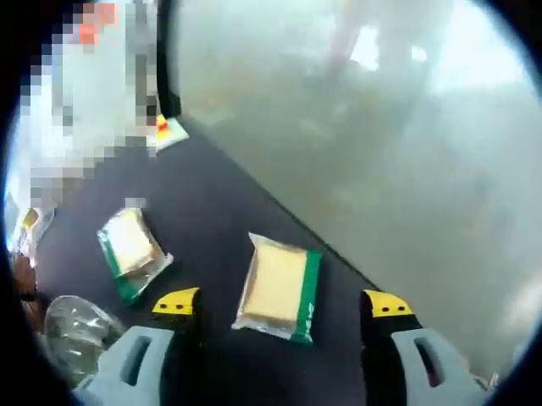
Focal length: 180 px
depth of the wrapped bread seen at (277, 288)
Approximately 21.2 cm.
When you look at this photo, can you tell me which of the two, the table seen at (212, 203) or the spot at (362, 64), is positioned farther away from the camera that took it?
The table seen at (212, 203).
The spot at (369, 181) and the spot at (344, 238): which of them is farther from the lens?
The spot at (344, 238).
For this image, determine the depth of the spot at (301, 112).
Approximately 19.7 cm.
Report the depth value at the spot at (297, 205).
Approximately 30.8 cm.
Compute the depth of the spot at (169, 80) in camera coordinates.
Approximately 37.7 cm.
Where along the depth axis is the spot at (420, 293), counting from the camera?
Approximately 20.6 cm.
